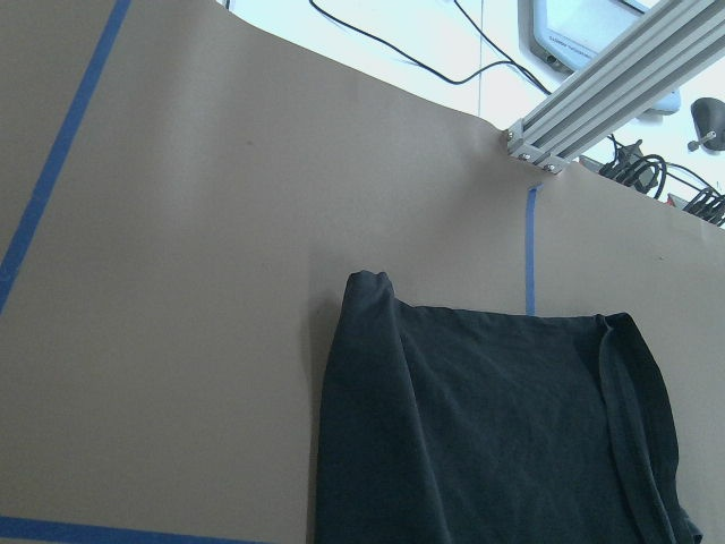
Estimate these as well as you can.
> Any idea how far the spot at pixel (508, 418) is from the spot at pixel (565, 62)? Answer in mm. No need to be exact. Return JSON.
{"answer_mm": 588}
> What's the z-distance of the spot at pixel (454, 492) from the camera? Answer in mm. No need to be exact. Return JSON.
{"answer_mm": 389}
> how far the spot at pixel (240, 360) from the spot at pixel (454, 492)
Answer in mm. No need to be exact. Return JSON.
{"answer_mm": 185}
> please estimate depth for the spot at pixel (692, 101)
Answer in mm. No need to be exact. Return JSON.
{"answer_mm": 936}
